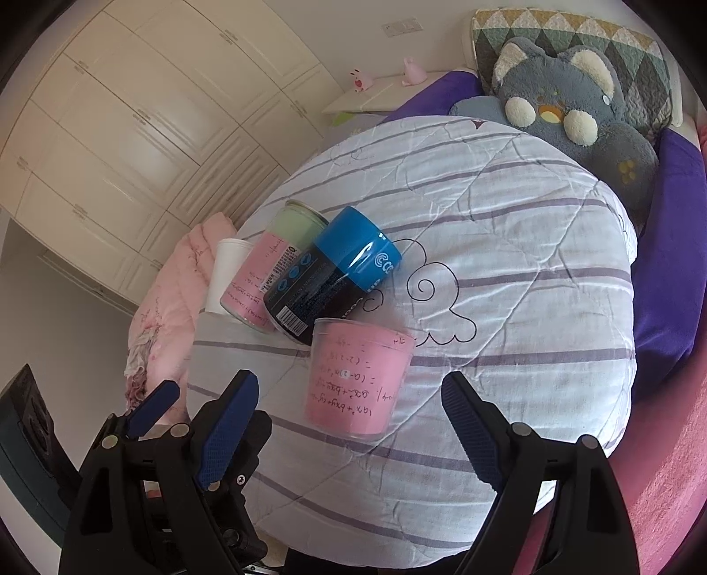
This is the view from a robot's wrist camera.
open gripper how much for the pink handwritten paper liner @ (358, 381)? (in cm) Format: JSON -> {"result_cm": 5.7}
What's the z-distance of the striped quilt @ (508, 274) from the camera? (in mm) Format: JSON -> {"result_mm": 175}
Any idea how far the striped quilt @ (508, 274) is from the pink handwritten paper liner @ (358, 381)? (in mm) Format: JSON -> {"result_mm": 132}
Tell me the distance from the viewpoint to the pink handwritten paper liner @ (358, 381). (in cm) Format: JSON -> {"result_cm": 15.1}
